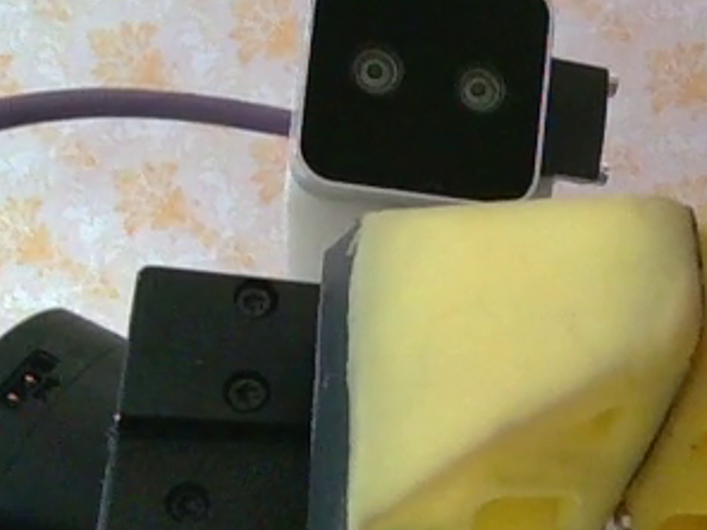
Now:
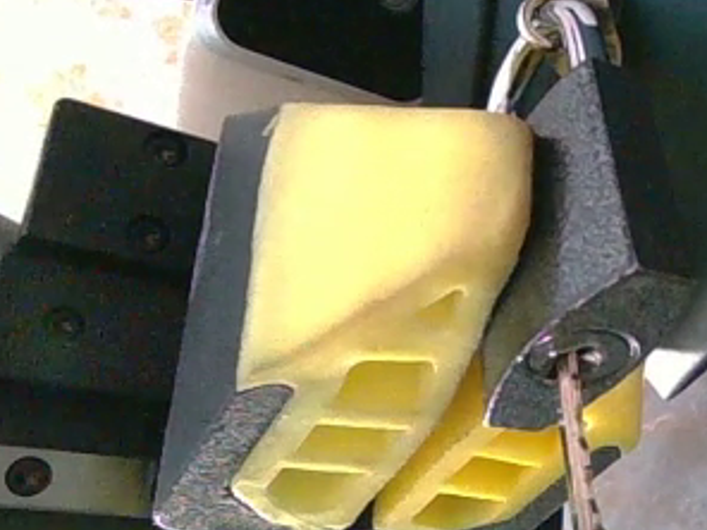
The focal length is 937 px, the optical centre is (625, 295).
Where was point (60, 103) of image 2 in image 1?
moved
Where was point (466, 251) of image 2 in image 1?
moved
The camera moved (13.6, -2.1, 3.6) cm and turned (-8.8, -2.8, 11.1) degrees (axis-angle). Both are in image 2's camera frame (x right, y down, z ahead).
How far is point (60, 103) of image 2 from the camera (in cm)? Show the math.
In image 1: it moved, so can't triangulate
Estimated depth ≈ 14.2 cm
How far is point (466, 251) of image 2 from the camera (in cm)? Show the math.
In image 1: it moved, so can't triangulate
Estimated depth ≈ 9.5 cm
